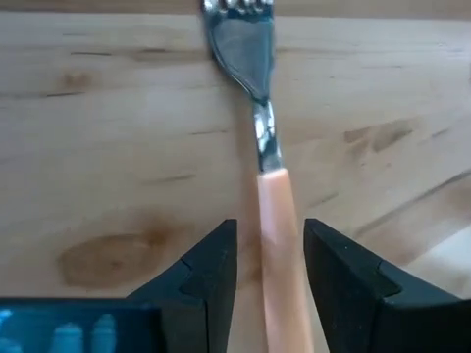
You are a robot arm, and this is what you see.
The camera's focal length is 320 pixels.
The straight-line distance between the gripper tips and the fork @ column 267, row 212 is 1 cm.
